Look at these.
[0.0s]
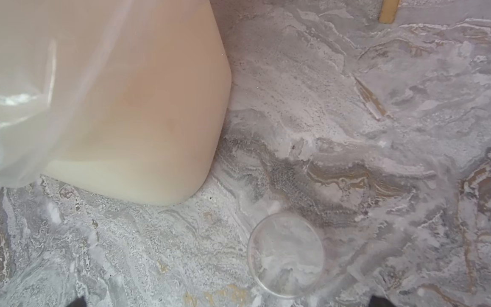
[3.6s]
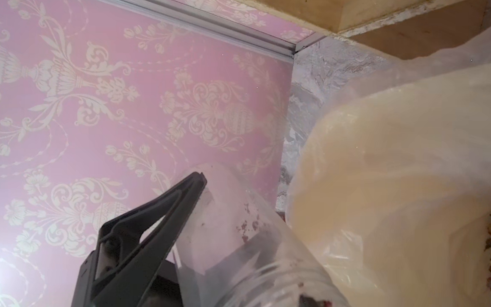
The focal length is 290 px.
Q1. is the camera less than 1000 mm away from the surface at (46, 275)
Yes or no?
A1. yes

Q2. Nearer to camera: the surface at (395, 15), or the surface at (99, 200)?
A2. the surface at (395, 15)

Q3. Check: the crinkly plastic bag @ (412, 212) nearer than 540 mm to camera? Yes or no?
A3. yes

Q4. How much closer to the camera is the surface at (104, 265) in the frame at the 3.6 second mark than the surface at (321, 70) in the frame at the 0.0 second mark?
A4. 164 mm

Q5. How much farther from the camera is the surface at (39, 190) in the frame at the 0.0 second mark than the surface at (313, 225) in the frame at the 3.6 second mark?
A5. 113 mm

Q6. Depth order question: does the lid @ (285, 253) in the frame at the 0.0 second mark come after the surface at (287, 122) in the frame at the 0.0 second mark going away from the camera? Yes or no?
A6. no

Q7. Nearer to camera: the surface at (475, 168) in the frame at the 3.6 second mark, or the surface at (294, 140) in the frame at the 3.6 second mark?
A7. the surface at (475, 168) in the frame at the 3.6 second mark

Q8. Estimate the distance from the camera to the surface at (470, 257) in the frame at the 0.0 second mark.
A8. 227 mm

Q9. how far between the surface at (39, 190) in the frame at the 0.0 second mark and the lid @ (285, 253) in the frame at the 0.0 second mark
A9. 307 mm

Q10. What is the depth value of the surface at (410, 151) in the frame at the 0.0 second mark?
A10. 265 mm

